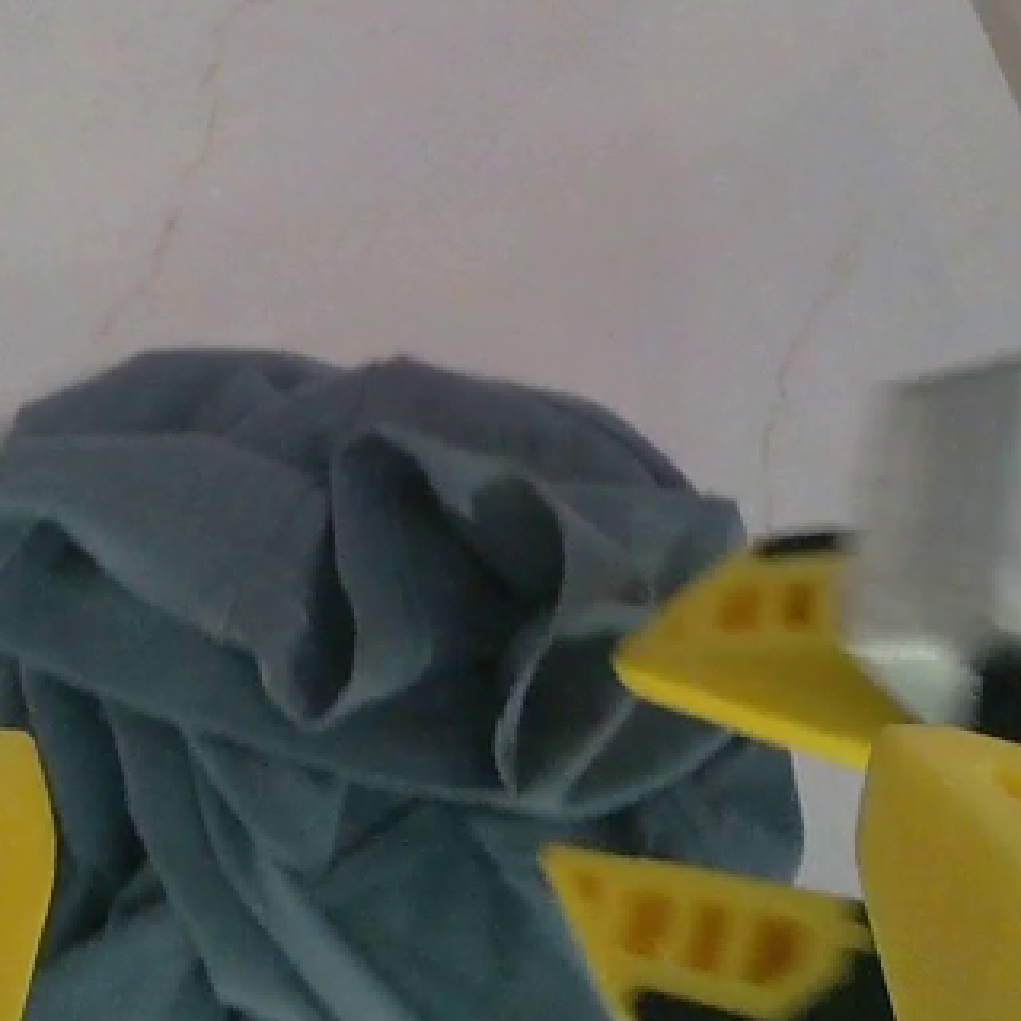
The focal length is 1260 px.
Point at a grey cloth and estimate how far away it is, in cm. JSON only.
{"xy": [301, 607], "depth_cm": 25.4}
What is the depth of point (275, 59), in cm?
42.8
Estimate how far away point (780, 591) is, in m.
0.231
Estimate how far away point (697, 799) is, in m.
0.299
